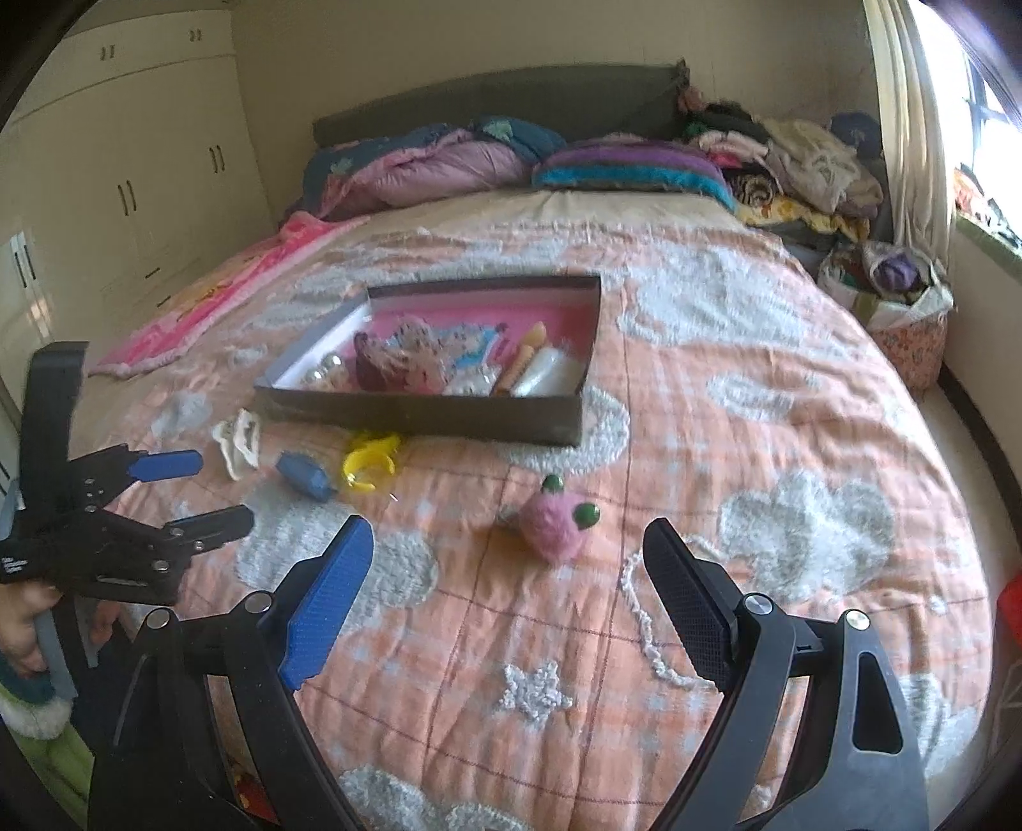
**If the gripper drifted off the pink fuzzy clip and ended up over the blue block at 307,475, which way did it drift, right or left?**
Left.

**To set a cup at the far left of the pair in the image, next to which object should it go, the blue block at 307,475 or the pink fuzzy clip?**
The blue block.

